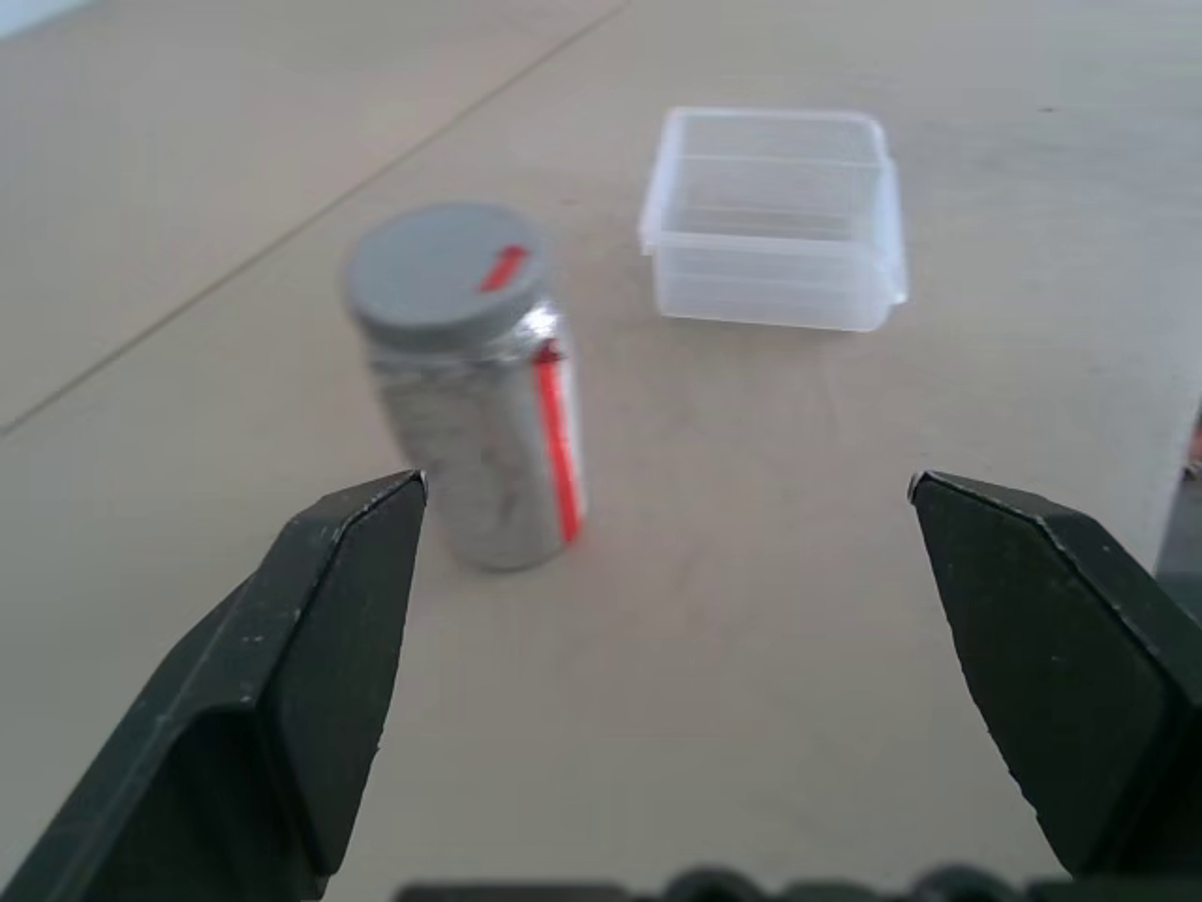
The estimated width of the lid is five centimetres.
